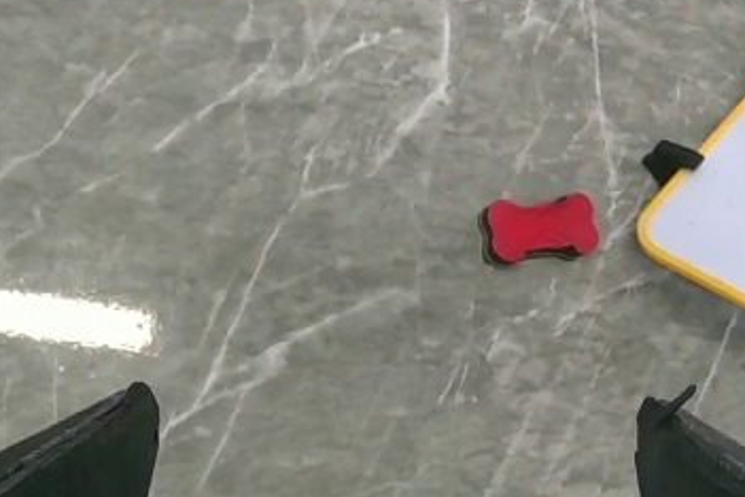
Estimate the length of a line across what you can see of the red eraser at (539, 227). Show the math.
Physical size: about 3.1 cm
Endpoints: (537, 205), (542, 256)
Size in the image = sqrt((542 - 537)^2 + (256 - 205)^2) = 51 px
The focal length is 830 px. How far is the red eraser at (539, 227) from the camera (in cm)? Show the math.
Distance from the camera = focal length * physical size / size in the image = 830 * 3.1 / 51 = 50.5 cm
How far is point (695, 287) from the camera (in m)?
0.561
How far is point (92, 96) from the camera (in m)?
0.448
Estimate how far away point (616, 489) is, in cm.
52.0
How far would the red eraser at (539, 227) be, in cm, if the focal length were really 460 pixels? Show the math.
Distance from the camera = focal length * physical size / size in the image = 460 * 3.1 / 51 = 28.0 cm
